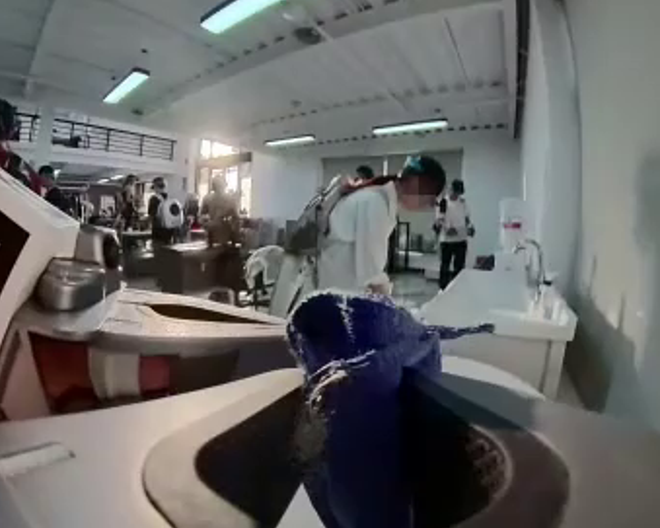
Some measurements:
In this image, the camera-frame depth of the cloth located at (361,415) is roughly 3.2 inches.
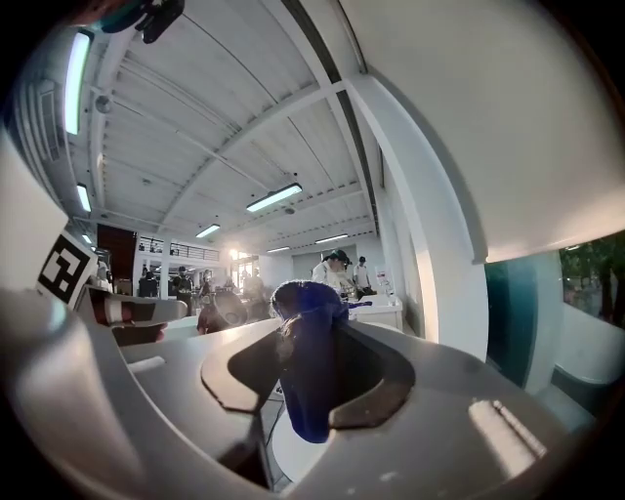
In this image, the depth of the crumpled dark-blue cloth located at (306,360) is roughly 3.2 inches.
